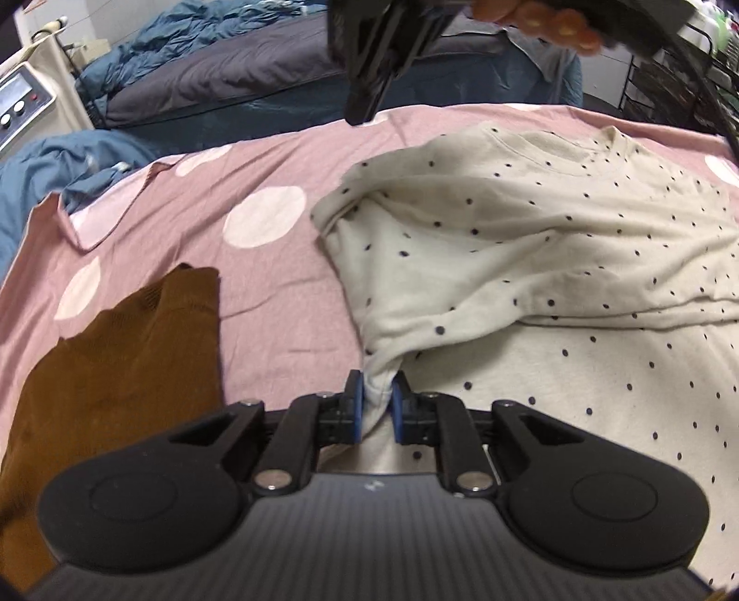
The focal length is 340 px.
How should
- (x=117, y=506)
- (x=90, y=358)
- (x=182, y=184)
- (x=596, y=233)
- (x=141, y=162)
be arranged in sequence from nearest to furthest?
(x=117, y=506) < (x=90, y=358) < (x=596, y=233) < (x=182, y=184) < (x=141, y=162)

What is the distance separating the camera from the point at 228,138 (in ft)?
2.655

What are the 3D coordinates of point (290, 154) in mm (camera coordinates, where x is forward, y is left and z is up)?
(308, 81, 139)

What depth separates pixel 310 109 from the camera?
716 millimetres

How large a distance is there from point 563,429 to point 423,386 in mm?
88

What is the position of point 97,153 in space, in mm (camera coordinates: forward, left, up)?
(337, 393, 204)

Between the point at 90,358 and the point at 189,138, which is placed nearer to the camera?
the point at 90,358

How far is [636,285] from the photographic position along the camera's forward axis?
7.11 inches

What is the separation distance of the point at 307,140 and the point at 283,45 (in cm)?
57.6

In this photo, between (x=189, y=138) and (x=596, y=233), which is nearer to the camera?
(x=596, y=233)

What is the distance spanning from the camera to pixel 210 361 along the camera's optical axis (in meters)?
0.165

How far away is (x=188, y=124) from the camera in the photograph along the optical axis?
0.777m

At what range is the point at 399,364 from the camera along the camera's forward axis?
0.152m

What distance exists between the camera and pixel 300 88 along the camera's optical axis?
67.2 centimetres

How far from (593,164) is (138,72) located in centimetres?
127.5

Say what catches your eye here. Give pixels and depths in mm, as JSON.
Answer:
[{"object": "brown garment", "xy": [115, 370], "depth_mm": 158}, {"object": "cream dotted shirt", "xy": [530, 258], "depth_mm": 194}, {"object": "pink spotted sheet", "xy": [240, 287], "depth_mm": 210}]

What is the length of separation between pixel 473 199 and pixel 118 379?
0.816 ft

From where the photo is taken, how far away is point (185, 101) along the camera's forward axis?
0.714 metres
